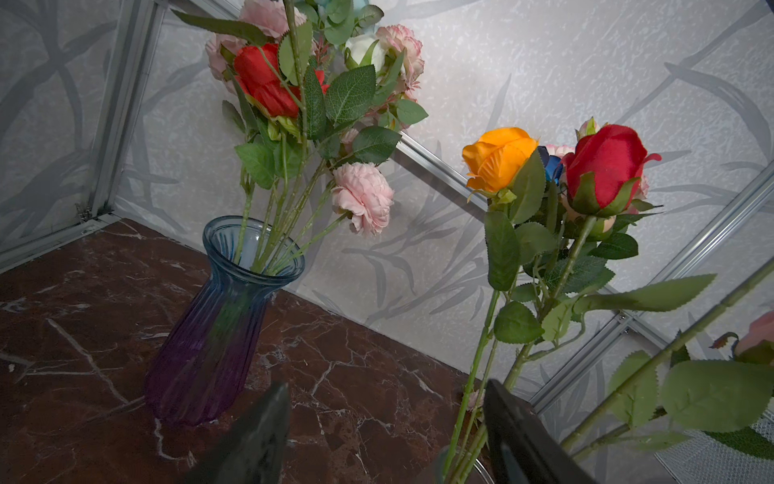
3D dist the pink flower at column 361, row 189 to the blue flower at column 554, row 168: 0.201m.
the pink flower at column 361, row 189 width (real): 0.062m.
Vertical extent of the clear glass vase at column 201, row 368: 0.217m.
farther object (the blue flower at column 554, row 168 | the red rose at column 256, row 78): The blue flower.
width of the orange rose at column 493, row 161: 0.047m.
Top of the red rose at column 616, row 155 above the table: 0.467m.
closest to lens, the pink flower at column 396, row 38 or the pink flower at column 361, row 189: The pink flower at column 361, row 189.
